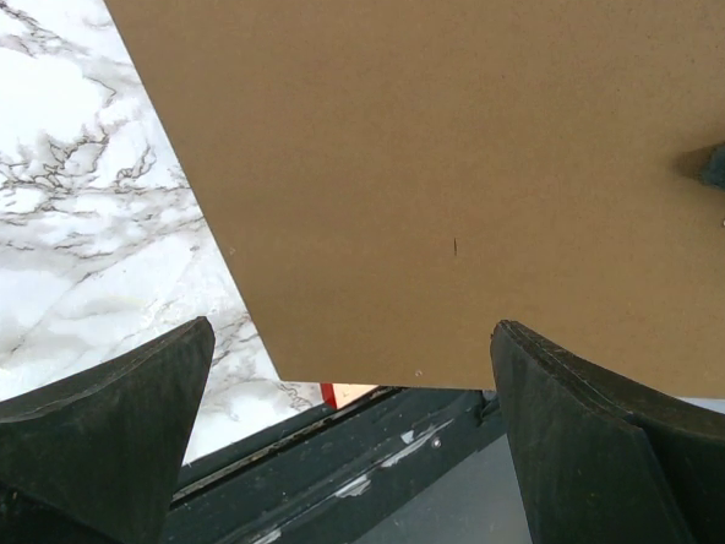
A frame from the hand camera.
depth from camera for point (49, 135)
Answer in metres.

0.267 m

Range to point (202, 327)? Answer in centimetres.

14.1 cm

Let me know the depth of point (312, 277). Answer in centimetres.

31.1 cm

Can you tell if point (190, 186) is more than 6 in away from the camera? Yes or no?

yes

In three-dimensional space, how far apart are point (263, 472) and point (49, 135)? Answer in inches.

11.0 in

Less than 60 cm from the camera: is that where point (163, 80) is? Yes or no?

yes

